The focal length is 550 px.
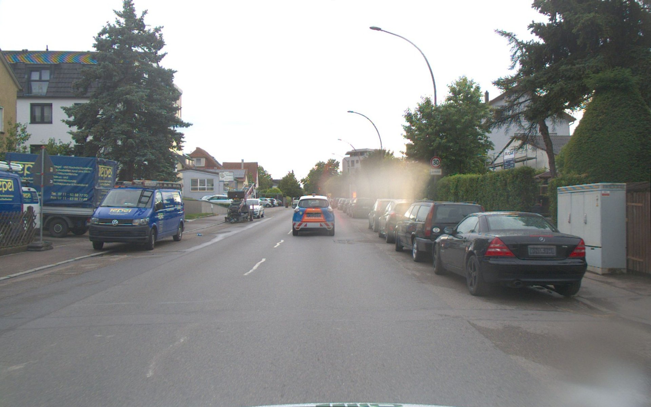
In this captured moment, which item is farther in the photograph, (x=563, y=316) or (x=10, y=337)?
(x=563, y=316)

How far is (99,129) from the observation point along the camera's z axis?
27608mm

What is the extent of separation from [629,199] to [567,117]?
948 centimetres

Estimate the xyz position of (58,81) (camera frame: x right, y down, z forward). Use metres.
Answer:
(-19.39, -8.03, 39.00)

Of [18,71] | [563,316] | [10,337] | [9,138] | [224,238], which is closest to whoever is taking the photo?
[10,337]

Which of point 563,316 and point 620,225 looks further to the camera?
point 620,225

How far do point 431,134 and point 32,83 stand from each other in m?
29.4

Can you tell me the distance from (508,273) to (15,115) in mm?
32959

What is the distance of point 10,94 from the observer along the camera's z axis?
32.1 m

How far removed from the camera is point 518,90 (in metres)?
19.8

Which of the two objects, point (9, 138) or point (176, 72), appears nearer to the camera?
point (176, 72)

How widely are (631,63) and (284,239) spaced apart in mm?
11837

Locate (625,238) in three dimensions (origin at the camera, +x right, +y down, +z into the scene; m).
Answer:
(5.75, 0.71, 10.67)

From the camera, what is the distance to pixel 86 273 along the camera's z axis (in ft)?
37.4

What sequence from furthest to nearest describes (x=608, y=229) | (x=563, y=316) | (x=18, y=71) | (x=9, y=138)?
1. (x=18, y=71)
2. (x=9, y=138)
3. (x=608, y=229)
4. (x=563, y=316)

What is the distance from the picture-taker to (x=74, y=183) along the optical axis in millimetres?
20983

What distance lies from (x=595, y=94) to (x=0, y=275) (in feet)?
46.1

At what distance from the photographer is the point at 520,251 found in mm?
8172

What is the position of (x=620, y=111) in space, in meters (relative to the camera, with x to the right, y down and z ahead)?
(6.65, -1.93, 12.57)

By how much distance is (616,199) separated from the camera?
10711mm

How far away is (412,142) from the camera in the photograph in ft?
99.3

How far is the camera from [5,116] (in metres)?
31.5

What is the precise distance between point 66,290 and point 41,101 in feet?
110
